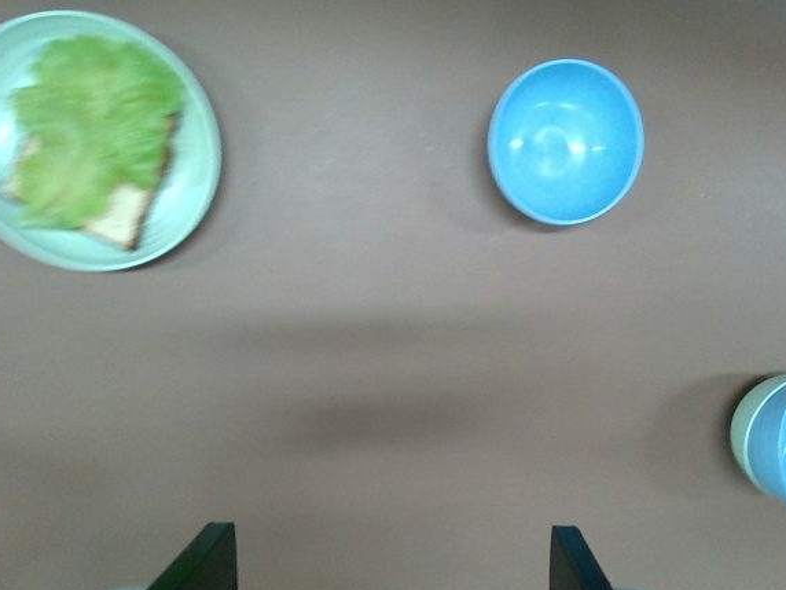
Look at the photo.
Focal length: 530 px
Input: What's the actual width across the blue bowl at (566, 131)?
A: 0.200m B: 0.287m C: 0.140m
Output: C
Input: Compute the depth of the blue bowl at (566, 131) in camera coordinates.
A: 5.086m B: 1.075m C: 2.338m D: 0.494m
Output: D
